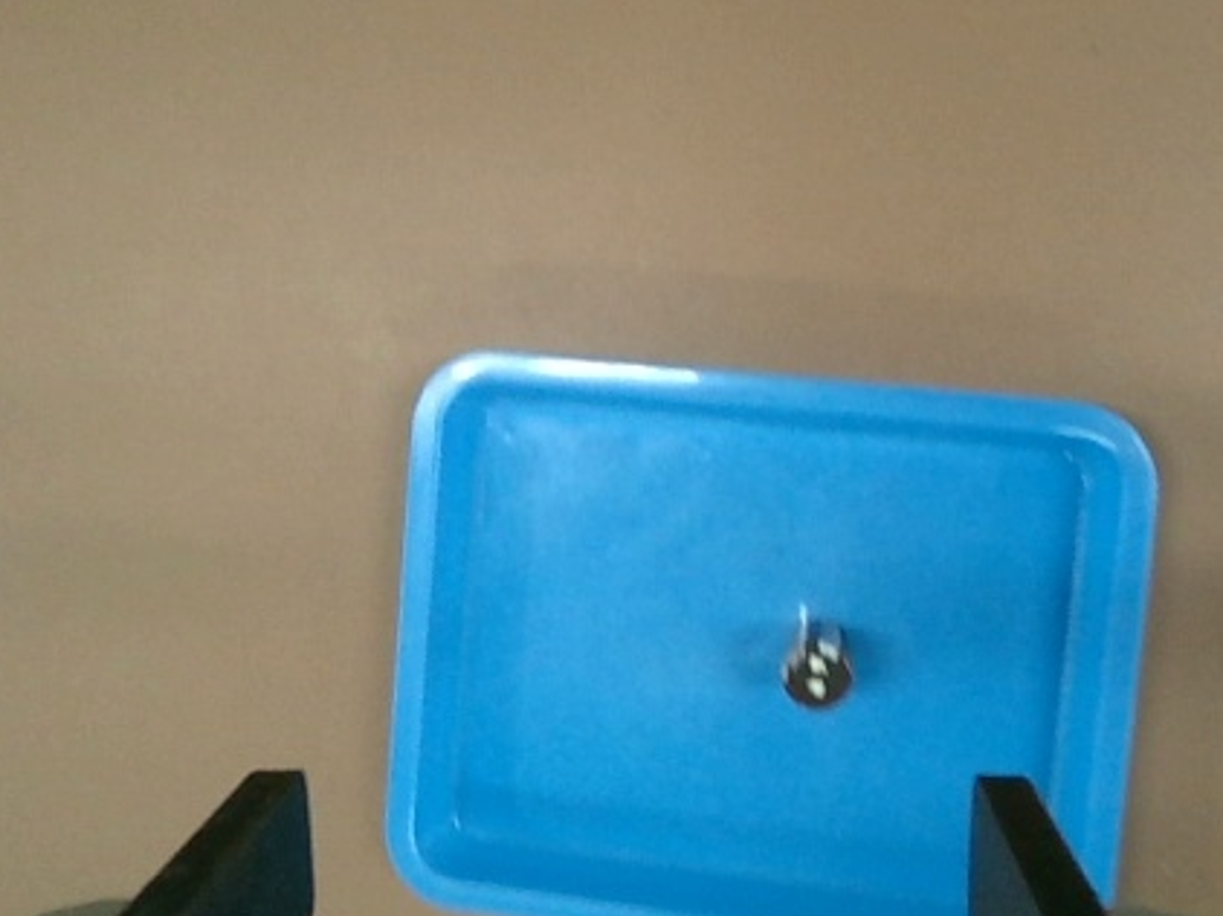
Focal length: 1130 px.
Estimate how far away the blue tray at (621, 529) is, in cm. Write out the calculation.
True span ≈ 33.6 cm
Edges: (401, 639), (1135, 703)
Span in the image = √((1135 - 401)² + (703 - 639)²) = 737 px
Distance = focal length · true span / span in the image = 1130 · 33.6 / 737 = 51.5 cm
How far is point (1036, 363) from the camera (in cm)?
51.4
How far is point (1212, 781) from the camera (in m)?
0.513
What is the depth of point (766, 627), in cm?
53.2
